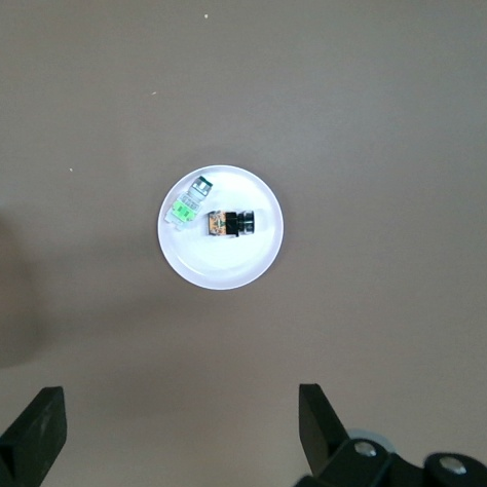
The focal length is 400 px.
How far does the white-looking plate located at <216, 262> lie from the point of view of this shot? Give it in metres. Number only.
0.606
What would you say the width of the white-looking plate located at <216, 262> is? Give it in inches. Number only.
7.3
